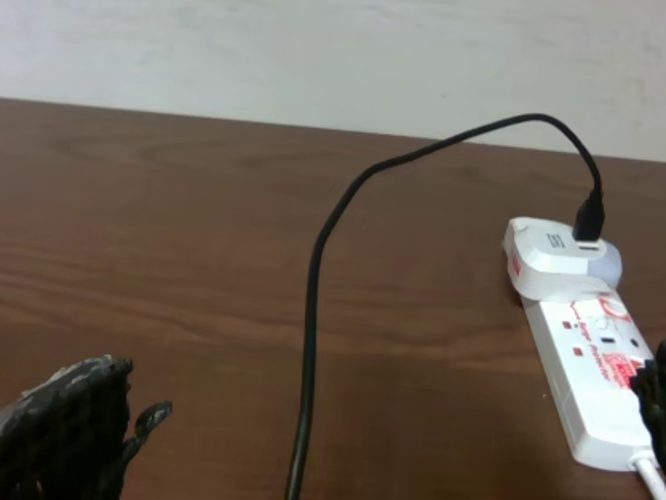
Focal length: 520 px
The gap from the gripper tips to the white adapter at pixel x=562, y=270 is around 263 millimetres.
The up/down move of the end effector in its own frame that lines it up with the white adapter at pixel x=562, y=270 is 100 millimetres down.
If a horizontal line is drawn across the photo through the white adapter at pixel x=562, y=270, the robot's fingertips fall below it.
